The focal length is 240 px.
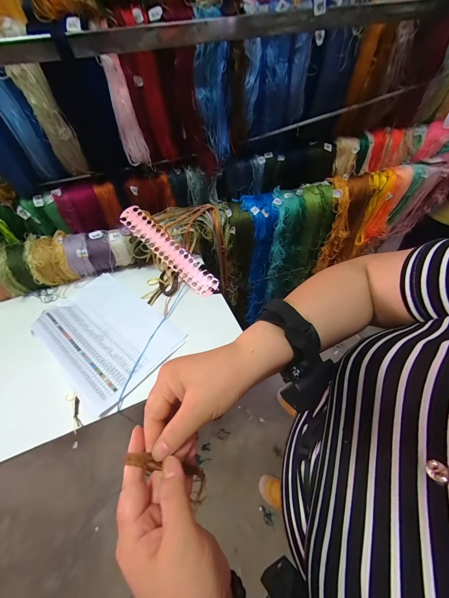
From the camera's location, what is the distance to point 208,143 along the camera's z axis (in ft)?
2.136

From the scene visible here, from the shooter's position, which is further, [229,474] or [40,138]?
[229,474]

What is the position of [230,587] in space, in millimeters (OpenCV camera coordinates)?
(4, 229, 195)

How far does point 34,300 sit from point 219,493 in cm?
108.6

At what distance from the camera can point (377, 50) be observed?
0.607 metres

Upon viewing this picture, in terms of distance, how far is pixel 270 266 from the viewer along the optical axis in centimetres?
78.0

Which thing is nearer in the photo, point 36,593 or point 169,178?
point 169,178

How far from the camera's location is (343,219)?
28.43 inches

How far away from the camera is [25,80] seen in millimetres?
486

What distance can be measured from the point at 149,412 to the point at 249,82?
2.409 feet

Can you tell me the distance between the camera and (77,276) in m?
0.625

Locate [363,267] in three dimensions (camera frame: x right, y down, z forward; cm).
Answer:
(17.5, -4.0, 30.9)

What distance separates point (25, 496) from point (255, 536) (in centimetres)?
100.6

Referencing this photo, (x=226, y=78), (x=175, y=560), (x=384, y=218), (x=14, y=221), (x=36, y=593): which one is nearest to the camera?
(x=175, y=560)

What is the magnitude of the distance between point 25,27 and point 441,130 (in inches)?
45.45

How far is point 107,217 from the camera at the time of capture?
0.717 m

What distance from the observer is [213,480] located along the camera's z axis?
1.119 metres

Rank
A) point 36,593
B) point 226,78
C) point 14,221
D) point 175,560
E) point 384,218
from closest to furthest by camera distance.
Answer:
point 175,560 < point 226,78 < point 14,221 < point 384,218 < point 36,593

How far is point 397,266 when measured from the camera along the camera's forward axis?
0.886 feet

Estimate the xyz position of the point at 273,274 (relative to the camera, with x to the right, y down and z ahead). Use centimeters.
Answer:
(16.6, -8.3, 82.2)

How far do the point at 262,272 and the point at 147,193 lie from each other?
0.418 metres

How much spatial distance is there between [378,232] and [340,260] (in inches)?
5.58

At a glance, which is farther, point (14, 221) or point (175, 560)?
point (14, 221)
